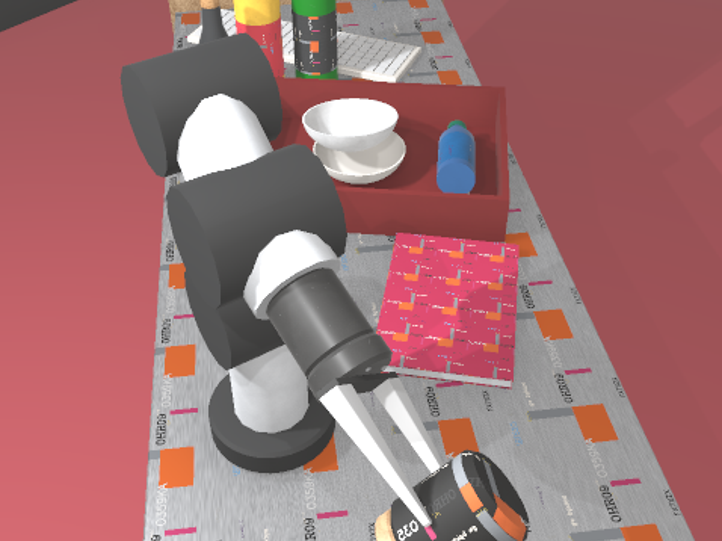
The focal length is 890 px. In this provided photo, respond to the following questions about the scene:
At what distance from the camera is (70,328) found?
2.216 metres

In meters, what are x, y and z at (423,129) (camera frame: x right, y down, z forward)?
(0.104, -0.234, 1.473)

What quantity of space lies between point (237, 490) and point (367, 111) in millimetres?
675

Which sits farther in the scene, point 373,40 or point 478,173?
point 373,40

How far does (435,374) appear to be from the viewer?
1.072 metres

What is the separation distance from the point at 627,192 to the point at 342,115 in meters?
1.452

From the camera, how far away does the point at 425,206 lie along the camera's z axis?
1232 mm

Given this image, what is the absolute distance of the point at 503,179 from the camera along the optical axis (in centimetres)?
124.8

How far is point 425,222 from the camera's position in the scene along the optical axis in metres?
1.252

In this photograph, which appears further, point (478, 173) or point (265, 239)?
point (478, 173)

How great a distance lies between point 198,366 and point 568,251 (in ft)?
5.066

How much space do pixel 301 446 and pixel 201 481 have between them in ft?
0.377

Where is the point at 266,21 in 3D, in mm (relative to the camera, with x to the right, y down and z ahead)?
(-154, -406, 1439)

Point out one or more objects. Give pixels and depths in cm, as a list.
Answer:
- jar (456, 529): 64.1 cm
- bottle (456, 159): 127.3 cm

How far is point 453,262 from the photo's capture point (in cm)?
120.9

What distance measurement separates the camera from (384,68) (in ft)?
5.234

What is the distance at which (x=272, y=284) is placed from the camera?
705 millimetres
